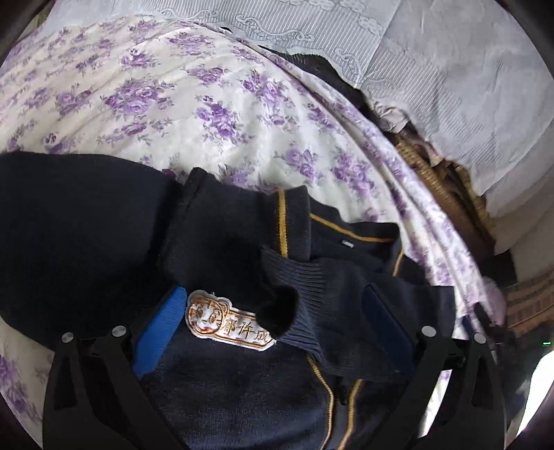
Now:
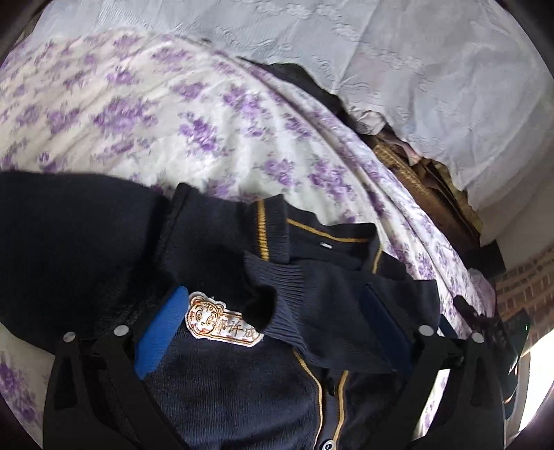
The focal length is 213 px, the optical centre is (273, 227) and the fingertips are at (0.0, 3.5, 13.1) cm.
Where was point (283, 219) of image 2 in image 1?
[305, 213]
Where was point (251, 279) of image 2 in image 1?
[269, 278]
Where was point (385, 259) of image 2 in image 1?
[405, 262]
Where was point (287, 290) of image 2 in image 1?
[307, 291]
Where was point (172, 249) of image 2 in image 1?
[182, 240]
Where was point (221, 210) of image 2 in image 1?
[239, 200]
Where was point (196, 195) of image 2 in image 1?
[211, 182]
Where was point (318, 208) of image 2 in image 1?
[340, 204]
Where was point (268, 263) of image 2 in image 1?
[288, 260]
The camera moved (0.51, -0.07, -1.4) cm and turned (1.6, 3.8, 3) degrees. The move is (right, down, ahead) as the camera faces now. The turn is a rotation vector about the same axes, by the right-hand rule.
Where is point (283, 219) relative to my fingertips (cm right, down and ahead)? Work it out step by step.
In image 1: (305, 213)
Lens distortion: small
Without the rotation = (305, 213) rotated by (-1.6, -3.8, -3) degrees = (290, 218)
Disparity in x = 290 − 283 = 7 px, too small to triangulate
Estimated depth ≈ 17.4 cm
Right of the camera = (x − centre x) × depth / focal length = (283 − 273) × 17.4 / 213 = 0.8 cm
Down from the camera = (y − centre y) × depth / focal length = (219 − 227) × 17.4 / 213 = -0.7 cm
From the fingertips = (right, down, depth) − fingertips = (0.8, -0.7, 17.4) − (0.0, 3.5, 13.1) = (0.8, -4.2, 4.3) cm
If I closed now, would that point be between the fingertips? no
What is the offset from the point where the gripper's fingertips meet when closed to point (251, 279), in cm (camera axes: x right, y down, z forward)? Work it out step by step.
In image 1: (269, 278)
Lens distortion: small
Without the rotation = (269, 278) rotated by (-1.6, -3.8, -3) degrees = (258, 285)
Disparity in x = 258 − 251 = 7 px, too small to triangulate
Estimated depth ≈ 13.1 cm
Right of the camera = (x − centre x) × depth / focal length = (251 − 273) × 13.1 / 213 = -1.4 cm
Down from the camera = (y − centre y) × depth / focal length = (279 − 227) × 13.1 / 213 = 3.2 cm
From the fingertips = (right, down, depth) − fingertips = (-1.4, 3.2, 13.1) − (0.0, 3.5, 13.1) = (-1.4, -0.3, 0.0) cm
If I closed now, would that point be between the fingertips? yes
